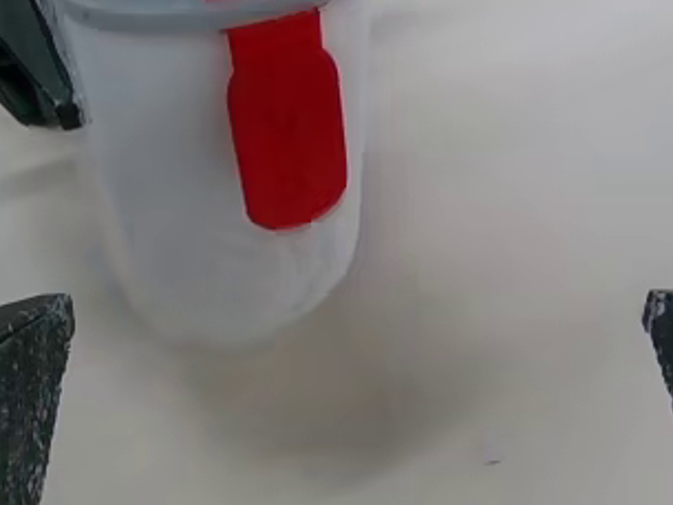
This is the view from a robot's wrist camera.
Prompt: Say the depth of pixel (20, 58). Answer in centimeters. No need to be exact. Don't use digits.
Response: Thirteen centimetres

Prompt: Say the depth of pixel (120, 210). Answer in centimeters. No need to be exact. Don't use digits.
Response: Twelve centimetres

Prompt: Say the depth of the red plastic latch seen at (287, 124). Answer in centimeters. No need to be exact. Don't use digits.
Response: Eleven centimetres

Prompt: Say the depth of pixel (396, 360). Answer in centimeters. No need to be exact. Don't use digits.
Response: Sixteen centimetres

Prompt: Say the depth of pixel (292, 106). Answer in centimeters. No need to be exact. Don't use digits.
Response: Ten centimetres

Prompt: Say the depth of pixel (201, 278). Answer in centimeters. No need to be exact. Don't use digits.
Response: Twelve centimetres

